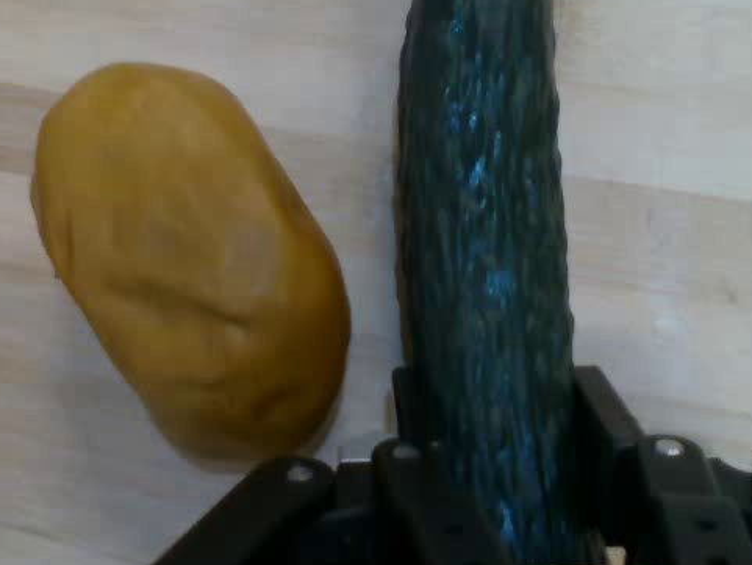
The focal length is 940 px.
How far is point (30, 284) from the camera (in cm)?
24.5
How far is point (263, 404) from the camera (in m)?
0.188
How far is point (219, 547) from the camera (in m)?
0.115
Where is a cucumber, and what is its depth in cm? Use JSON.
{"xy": [483, 269], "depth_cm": 16.4}
